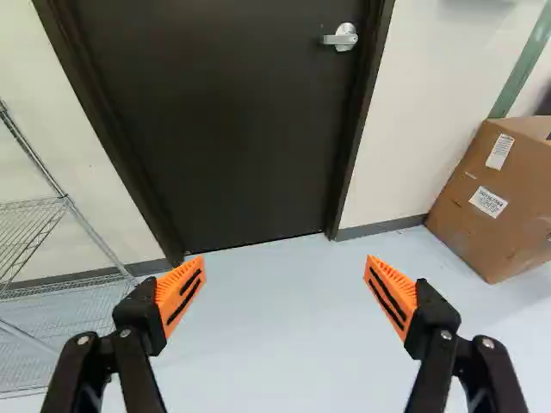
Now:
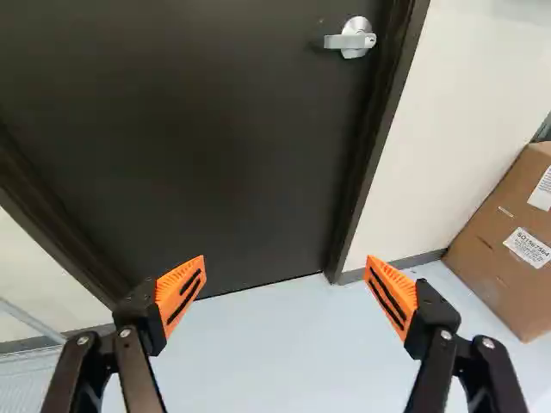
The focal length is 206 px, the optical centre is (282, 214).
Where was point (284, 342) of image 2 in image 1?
[292, 278]
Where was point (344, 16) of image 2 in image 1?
[338, 23]
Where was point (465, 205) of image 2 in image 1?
[439, 173]
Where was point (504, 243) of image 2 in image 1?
[469, 201]
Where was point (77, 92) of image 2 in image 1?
[157, 71]
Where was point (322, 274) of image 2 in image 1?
[322, 233]
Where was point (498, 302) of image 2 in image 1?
[467, 252]
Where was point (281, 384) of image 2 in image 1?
[290, 303]
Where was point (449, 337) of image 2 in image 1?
on the gripper
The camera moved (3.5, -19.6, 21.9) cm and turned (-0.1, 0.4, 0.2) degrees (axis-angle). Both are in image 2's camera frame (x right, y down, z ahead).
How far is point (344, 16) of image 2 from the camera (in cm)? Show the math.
Match in image 1: (338, 23)
Lens distortion: small
With the camera's turn undone = (338, 23) rotated by (0.1, -0.4, -0.2) degrees = (336, 22)
Parallax in x = 336 − 344 = -8 px, too small to triangulate
Estimated depth ≈ 45.5 cm
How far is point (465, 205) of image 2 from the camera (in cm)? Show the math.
Match in image 1: (439, 173)
Lens distortion: small
With the camera's turn undone = (439, 173) rotated by (0.1, -0.4, -0.2) degrees = (437, 172)
Parallax in y = 172 − 205 = -33 px
Pixels from centre = 172 − 214 = -42 px
Depth = (focal length × move down − pixels from centre × move ahead) / parallax = (206 × (-19.6) − (-42) × 21.9) / (-33) = (-4037.6 − (-919.8)) / (-33) = -3117.8 / (-33) = 94.5 cm
